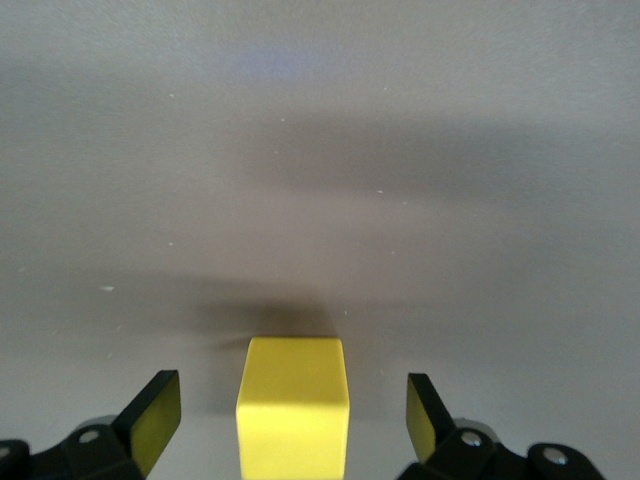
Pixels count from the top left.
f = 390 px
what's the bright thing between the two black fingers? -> it's a plain yellow block.
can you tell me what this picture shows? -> a yellow block sits on a plain grey surface between the two black fingers of a gripper, which have yellow pads on their inner sides.
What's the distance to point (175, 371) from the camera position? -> Approximately 14.9 cm
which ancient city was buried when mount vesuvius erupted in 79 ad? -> pompeii
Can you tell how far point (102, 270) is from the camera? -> Approximately 19.0 cm
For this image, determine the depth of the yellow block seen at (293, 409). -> Approximately 16.7 cm
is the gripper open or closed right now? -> it's open
